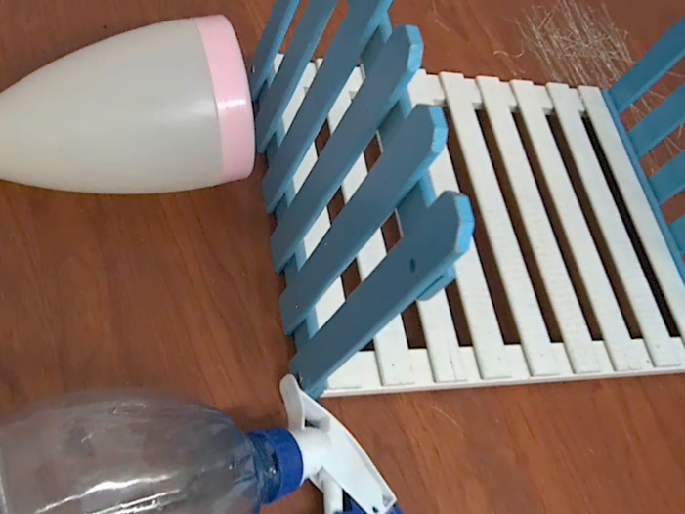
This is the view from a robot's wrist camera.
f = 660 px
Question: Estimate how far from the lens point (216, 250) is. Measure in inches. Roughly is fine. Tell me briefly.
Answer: The z-distance from the camera to point (216, 250) is 14 inches.

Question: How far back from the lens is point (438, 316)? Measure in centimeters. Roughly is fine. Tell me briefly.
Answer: Point (438, 316) appears at a camera distance of 39 centimeters.

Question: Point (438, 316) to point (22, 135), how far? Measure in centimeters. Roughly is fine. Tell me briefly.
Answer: Point (438, 316) and point (22, 135) are 24 centimeters apart.

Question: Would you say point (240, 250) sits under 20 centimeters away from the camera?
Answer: nope

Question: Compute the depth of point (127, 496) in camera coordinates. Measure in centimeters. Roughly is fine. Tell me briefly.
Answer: Looking through the camera, point (127, 496) is about 23 centimeters away.

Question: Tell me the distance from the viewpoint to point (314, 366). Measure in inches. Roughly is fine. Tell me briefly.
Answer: From the viewpoint of this photo, point (314, 366) is 13 inches away.

